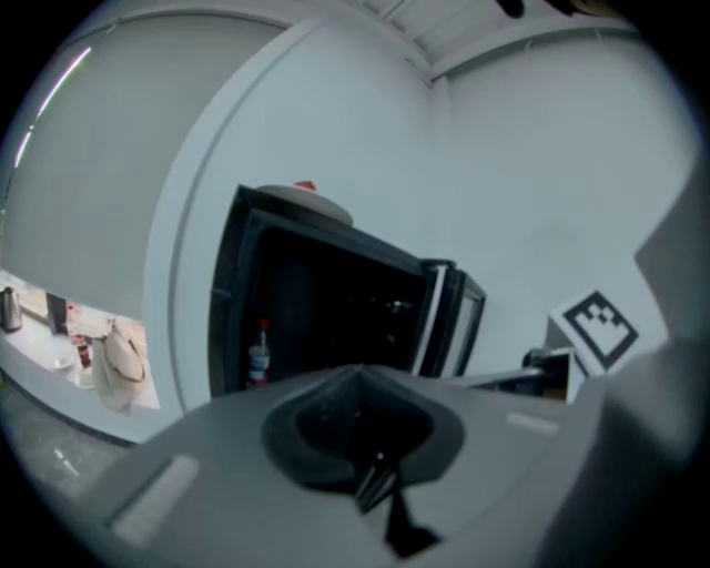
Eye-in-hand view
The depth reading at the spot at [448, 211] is 72 centimeters.
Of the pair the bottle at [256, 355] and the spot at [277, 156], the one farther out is the spot at [277, 156].
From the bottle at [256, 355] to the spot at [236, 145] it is 65 centimeters.
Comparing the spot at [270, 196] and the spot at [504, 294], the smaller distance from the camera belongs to the spot at [270, 196].
